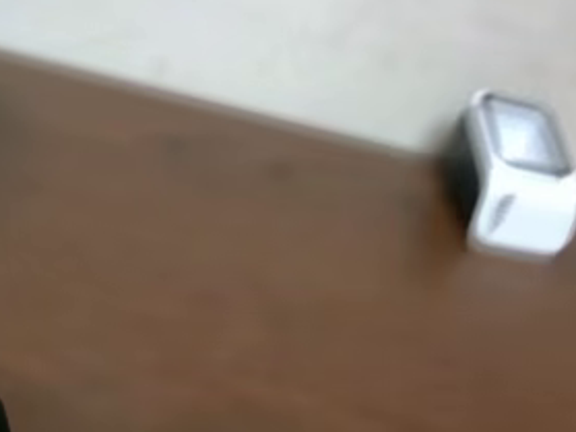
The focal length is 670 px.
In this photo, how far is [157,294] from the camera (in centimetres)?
38.3

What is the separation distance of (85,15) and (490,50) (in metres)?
0.359

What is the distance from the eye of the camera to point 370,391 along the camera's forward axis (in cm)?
36.5

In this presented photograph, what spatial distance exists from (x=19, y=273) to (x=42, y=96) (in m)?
0.219

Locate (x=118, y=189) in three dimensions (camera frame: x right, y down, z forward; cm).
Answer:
(-11.3, -1.8, 46.0)

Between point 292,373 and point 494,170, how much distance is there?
24.3 centimetres

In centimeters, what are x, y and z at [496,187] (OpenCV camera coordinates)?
(15.9, -2.2, 50.1)

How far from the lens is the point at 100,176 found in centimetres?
46.6

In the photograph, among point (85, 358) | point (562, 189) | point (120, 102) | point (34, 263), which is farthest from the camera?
point (120, 102)

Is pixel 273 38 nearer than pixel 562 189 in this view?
No

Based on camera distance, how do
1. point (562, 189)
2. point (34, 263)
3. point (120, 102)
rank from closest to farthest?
point (34, 263) → point (562, 189) → point (120, 102)

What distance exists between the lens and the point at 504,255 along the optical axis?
1.743 ft

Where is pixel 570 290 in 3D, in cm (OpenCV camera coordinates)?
(22.2, 5.8, 51.3)

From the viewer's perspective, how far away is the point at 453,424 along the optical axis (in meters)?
0.360

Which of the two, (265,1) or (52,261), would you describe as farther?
(265,1)

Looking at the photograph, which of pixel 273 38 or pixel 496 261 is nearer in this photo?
pixel 496 261

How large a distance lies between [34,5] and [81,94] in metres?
0.090

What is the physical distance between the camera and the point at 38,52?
0.596 metres

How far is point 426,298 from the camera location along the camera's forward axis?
452 mm

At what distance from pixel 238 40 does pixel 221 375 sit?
339mm

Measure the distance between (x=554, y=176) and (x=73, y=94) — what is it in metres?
0.395

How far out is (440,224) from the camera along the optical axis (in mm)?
546

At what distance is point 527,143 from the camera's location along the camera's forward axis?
54.8cm
